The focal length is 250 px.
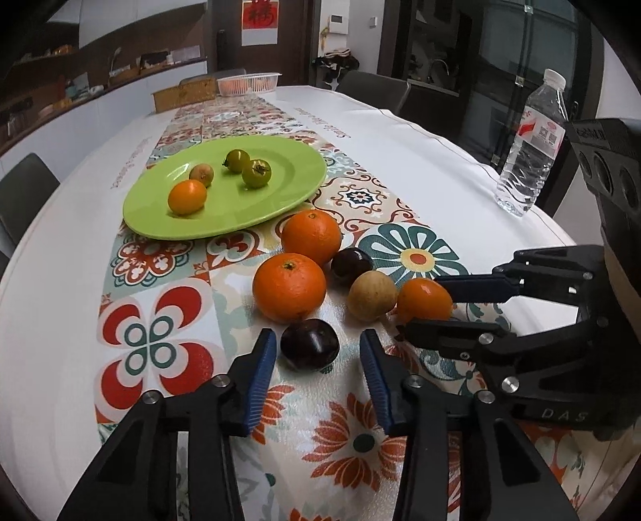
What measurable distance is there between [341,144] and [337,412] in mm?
348

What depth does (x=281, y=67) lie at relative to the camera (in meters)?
1.696

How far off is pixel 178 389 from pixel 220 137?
0.398 m

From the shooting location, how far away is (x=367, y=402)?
111mm

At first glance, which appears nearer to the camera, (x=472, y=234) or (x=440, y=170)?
(x=472, y=234)

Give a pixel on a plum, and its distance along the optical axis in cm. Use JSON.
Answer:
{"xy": [309, 348], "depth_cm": 11.0}

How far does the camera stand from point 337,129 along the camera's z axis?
0.393 metres

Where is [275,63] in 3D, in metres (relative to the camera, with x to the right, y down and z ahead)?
(-0.393, -1.916, 1.642)

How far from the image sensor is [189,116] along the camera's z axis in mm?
515

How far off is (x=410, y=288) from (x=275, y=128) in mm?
386

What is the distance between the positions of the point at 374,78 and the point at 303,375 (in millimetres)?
878

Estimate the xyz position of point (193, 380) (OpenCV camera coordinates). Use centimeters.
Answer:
(-6.7, 5.8, 11.1)

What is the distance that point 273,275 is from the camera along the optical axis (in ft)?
0.406

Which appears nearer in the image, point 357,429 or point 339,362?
point 357,429

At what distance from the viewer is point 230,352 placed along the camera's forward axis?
0.125 meters

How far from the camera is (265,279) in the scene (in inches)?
4.88

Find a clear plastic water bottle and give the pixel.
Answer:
[529,148]

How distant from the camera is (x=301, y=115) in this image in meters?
0.465

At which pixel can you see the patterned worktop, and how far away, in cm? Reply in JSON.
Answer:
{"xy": [401, 168], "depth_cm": 29.3}

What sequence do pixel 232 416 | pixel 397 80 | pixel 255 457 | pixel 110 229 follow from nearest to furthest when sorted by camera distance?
1. pixel 232 416
2. pixel 255 457
3. pixel 110 229
4. pixel 397 80
